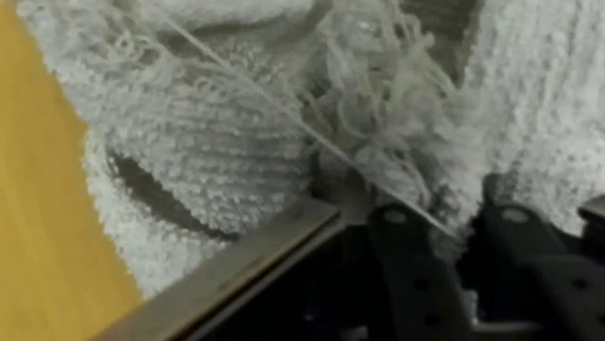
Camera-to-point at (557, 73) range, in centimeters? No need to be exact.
14
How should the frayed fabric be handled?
Grip it gently by a solid part and avoid snagging or pulling the loose threads.
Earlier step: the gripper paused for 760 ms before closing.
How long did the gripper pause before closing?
760 ms
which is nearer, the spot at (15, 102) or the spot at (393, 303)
spot at (393, 303)
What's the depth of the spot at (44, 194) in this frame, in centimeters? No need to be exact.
23
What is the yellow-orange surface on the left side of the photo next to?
It is next to a bunched-up, whitish textured fabric.
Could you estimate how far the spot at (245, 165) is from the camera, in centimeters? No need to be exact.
15
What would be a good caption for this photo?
A close-up of a gripper at a crumpled whitish fabric with loose, frayed threads.
